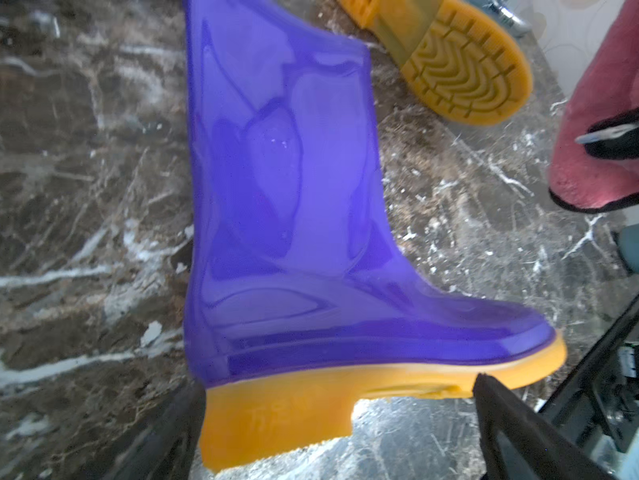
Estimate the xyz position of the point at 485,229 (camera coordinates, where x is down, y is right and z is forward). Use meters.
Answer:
(-0.011, 0.184, 0.283)

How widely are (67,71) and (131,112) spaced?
1.53 inches

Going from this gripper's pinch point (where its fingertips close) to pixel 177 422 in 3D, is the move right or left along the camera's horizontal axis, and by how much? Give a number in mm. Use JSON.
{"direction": "left", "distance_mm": 48}

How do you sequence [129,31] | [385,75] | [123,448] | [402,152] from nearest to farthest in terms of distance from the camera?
[123,448] < [129,31] < [402,152] < [385,75]

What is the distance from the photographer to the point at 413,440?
189 mm

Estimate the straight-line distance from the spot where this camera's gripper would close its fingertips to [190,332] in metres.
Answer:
0.099

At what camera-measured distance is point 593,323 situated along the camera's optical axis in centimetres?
31.4

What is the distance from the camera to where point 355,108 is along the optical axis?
0.804 feet

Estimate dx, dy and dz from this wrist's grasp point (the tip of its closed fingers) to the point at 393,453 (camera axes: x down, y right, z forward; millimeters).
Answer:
(88, 45, 86)

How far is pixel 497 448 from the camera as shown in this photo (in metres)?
0.079

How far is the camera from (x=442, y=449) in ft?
0.639

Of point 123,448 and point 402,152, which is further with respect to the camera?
point 402,152

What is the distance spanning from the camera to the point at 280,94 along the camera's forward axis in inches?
8.64

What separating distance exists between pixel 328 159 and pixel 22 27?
0.200m

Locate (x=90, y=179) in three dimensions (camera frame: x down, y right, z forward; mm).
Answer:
(-33, -130, 163)

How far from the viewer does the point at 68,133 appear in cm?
16.6

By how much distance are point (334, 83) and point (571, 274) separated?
0.367 m

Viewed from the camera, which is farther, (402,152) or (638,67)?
(402,152)

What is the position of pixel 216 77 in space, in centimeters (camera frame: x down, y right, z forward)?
(-11.1, -7.4, 20.0)

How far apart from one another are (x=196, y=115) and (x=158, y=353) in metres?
0.142

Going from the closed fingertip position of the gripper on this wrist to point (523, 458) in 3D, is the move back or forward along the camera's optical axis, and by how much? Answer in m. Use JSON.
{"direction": "back", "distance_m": 0.027}

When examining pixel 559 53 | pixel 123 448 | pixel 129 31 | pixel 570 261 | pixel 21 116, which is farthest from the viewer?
pixel 559 53

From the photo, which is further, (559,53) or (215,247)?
(559,53)

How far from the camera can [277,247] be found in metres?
0.187

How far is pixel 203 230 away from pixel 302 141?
3.94 inches

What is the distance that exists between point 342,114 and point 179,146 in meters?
0.133

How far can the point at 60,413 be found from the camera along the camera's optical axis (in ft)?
0.435
